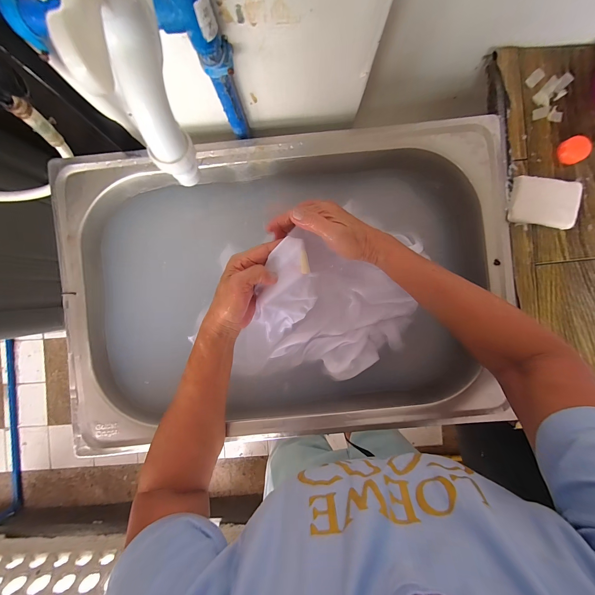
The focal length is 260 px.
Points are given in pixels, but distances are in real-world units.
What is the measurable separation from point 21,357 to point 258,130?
1526 millimetres

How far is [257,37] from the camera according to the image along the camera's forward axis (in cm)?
23.6

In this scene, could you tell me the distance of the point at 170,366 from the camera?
38.7cm

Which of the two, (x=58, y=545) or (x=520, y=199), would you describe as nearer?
(x=520, y=199)

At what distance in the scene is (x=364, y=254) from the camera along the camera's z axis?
0.998ft

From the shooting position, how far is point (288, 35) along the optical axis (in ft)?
0.781

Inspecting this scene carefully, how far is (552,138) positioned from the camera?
13.21 inches

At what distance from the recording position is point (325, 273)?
0.392m

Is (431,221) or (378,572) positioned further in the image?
(431,221)

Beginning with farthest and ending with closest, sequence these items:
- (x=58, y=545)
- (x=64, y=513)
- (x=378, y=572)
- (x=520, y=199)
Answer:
(x=64, y=513), (x=58, y=545), (x=520, y=199), (x=378, y=572)

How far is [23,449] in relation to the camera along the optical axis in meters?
1.170

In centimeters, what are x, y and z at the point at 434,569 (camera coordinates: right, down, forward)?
(8.6, 17.0, 16.0)

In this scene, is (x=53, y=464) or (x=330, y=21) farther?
(x=53, y=464)

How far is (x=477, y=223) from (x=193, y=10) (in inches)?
14.84

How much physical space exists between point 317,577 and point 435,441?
48.82 inches

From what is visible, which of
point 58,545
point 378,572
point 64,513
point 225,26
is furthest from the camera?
point 64,513

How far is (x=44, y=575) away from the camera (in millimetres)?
933

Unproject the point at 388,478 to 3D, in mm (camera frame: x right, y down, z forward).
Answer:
(85, 168, 238)

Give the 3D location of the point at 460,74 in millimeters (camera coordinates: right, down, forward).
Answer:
(243, -331, 381)

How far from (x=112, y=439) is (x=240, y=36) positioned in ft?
1.605

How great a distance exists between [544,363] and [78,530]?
71.98 inches

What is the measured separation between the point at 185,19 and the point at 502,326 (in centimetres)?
39.2

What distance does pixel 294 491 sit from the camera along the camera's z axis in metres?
0.253
